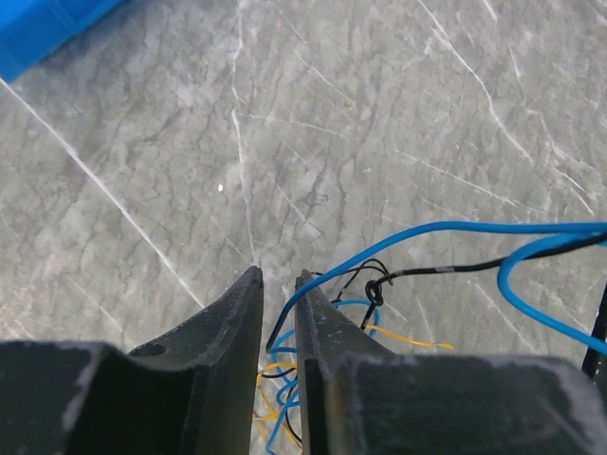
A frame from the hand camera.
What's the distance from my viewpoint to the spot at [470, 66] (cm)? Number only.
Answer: 27.7
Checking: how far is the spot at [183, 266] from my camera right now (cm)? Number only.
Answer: 22.2
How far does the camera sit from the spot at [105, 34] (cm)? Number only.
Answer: 23.3
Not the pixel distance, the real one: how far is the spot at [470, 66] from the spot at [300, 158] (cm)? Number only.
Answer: 13.7
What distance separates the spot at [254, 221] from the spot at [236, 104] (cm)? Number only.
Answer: 7.0
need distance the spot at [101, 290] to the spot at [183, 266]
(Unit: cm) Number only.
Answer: 4.4
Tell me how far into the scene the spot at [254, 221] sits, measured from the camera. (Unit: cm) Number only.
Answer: 23.3
